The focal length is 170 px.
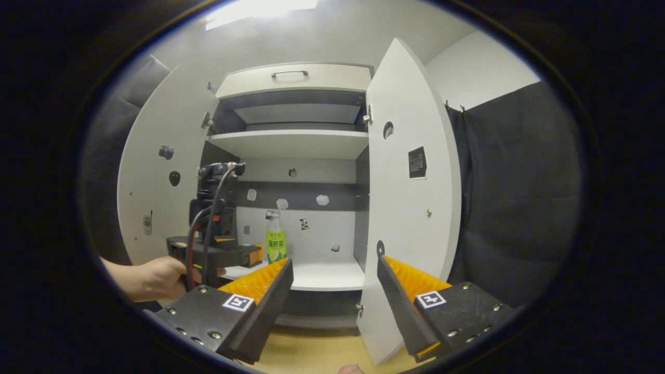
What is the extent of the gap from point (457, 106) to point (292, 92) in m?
1.33

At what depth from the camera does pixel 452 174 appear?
0.13 meters

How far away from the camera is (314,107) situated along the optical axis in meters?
0.54

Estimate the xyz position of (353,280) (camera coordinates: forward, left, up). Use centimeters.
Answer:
(44.7, -6.3, -31.8)

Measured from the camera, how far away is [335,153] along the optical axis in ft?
1.97

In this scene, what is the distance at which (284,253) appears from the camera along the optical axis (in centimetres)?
51.1

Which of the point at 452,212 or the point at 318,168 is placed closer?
the point at 452,212

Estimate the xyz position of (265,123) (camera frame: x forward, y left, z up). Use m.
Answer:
(0.648, 0.306, 0.341)

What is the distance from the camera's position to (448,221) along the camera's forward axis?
0.437 feet

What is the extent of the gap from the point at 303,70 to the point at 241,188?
0.57 metres

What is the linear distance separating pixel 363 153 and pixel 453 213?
0.47m

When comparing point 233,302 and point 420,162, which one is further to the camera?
point 420,162

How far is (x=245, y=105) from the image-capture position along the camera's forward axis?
0.46 metres

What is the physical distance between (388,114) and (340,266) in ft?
1.89

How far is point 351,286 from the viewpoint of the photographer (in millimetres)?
407

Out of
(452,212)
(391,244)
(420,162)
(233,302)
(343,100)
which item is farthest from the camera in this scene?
(343,100)

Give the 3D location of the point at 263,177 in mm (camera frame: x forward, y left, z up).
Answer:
(655, 293, 64)

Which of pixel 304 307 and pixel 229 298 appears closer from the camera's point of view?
pixel 229 298

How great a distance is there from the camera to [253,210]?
645mm

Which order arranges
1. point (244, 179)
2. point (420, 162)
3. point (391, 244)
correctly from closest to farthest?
1. point (420, 162)
2. point (391, 244)
3. point (244, 179)

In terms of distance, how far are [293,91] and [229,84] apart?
23.8 centimetres

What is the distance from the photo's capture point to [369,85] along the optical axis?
0.39 m

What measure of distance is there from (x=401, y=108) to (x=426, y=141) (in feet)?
0.33
